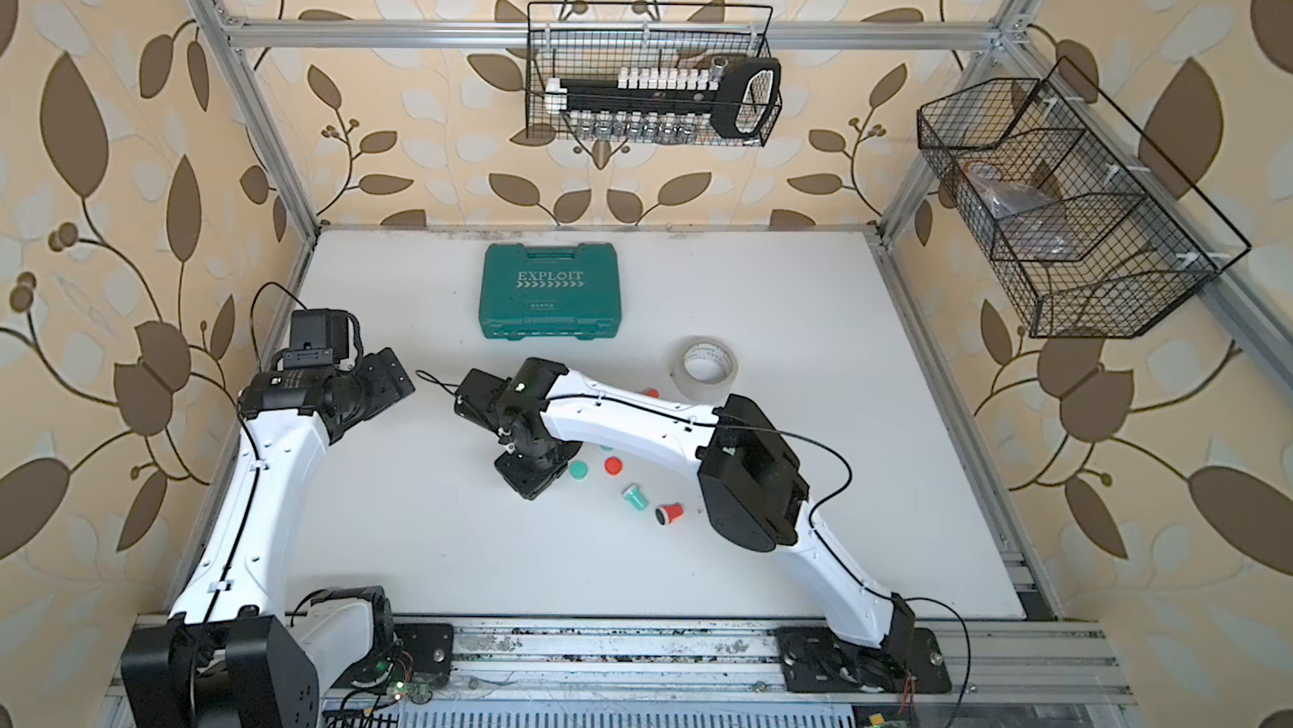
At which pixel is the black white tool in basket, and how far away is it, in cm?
(736, 96), 85.3 cm
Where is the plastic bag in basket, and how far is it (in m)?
(1033, 224), 0.715 m
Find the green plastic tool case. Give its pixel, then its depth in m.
(575, 292), 1.074 m
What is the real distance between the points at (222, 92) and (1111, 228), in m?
1.246
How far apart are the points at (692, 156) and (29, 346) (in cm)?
99.2
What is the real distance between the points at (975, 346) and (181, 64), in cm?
131.7
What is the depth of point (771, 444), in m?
0.572
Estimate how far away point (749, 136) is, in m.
0.906
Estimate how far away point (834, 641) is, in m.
0.668
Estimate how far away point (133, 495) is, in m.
0.779
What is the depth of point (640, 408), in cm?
59.5
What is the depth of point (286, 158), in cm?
113.1
